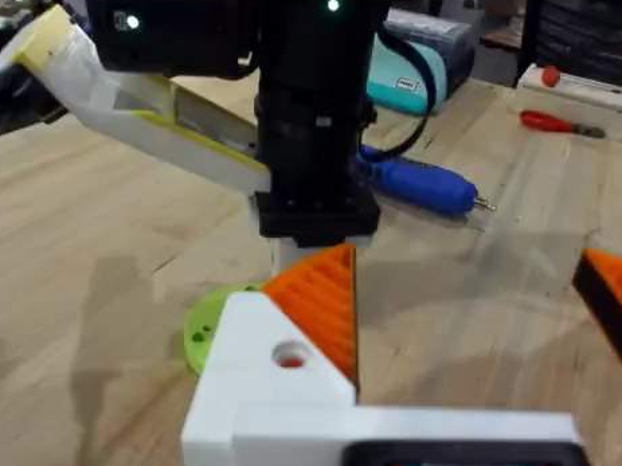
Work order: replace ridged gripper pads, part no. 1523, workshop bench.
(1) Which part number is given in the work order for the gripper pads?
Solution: Part no. 1523
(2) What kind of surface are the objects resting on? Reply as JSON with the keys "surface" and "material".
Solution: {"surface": "tabletop", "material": "wood"}
(3) Which one is more in the foreground, the point at pixel [576, 100] or the point at [164, 184]?
Solution: the point at [164, 184]
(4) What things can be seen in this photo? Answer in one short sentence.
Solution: There is a black and white robot arm, a gripper with orange pads, a green disc, a blue tool, a teal case and a pair of red-handled pliers or cutters.
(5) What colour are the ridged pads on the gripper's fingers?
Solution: Bright orange
(6) I want to know how far the point at [601, 281] is from the camera. [cm]
Solution: The depth is 14.2 centimeters.
(7) How far from the camera would you say the point at [39, 351] is? [cm]
Solution: Estimated at 35.1 centimeters.
